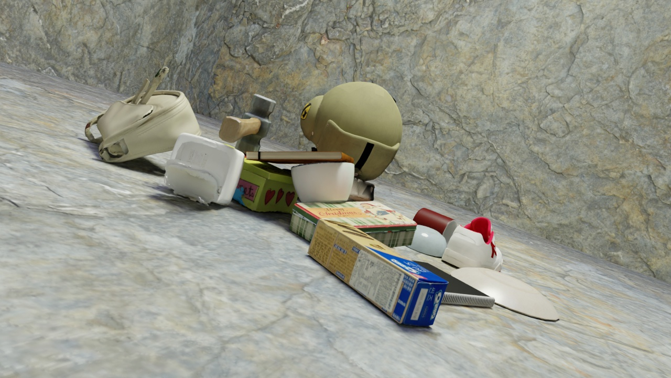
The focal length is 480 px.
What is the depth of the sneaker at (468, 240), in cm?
102.6
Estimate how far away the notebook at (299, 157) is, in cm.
90.9
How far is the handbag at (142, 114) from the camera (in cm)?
90.7
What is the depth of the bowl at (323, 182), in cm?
86.1
